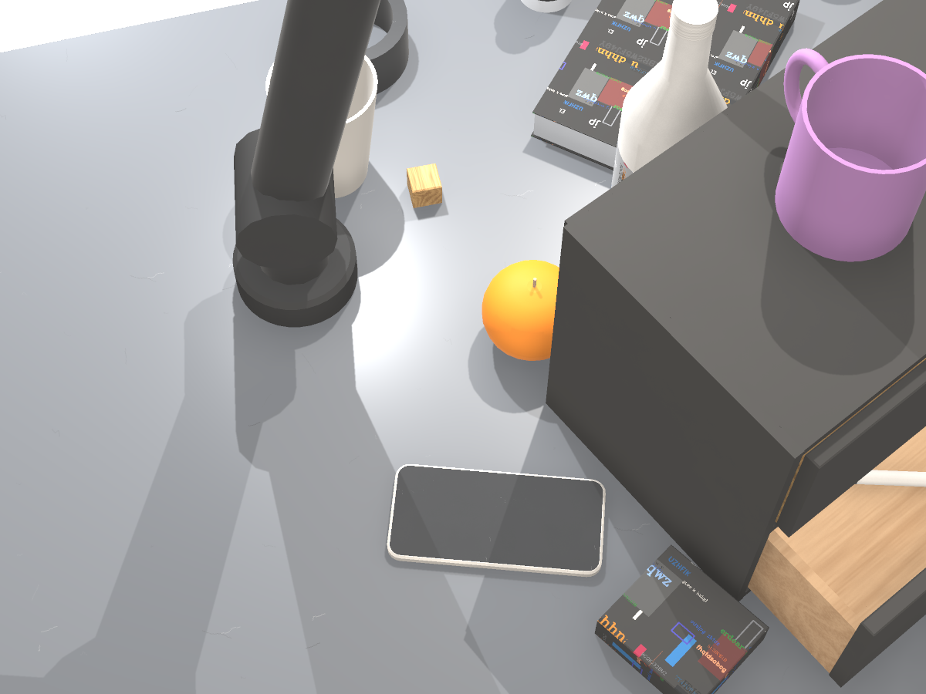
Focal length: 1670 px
Please tell me the depth of the phone at (497, 520) as seen from the camera. (in metres) Answer in a sentence.
Answer:
In this image, the depth of the phone at (497, 520) is roughly 1.23 m.
Please tell me the depth of the mug at (862, 132) as seen from the camera. (in metres) Answer in a sentence.
Answer:
In this image, the depth of the mug at (862, 132) is roughly 1.08 m.
Please tell me the depth of the cube at (424, 185) as seen from the camera. (in metres) Answer in a sentence.
Answer:
In this image, the depth of the cube at (424, 185) is roughly 1.36 m.
Please tell me the depth of the point at (776, 382) as seen from the camera. (in metres) Answer in a sentence.
Answer:
In this image, the depth of the point at (776, 382) is roughly 1.02 m.
Please tell me the depth of the box at (680, 628) as seen from the camera. (in metres) Answer in a sentence.
Answer:
In this image, the depth of the box at (680, 628) is roughly 1.17 m.
Please tell me the depth of the point at (587, 153) as seen from the camera. (in metres) Answer in a sentence.
Answer:
In this image, the depth of the point at (587, 153) is roughly 1.39 m.
What's the length of the vector from the box at (680, 628) to the mug at (862, 132) in metres? Answer in a sentence.
Answer:
The actual distance between the box at (680, 628) and the mug at (862, 132) is close to 0.36 m.
Calculate the distance from the phone at (497, 520) to the cube at (424, 185). (in metres) Answer in a sentence.
Answer:
The actual distance between the phone at (497, 520) and the cube at (424, 185) is close to 0.29 m.
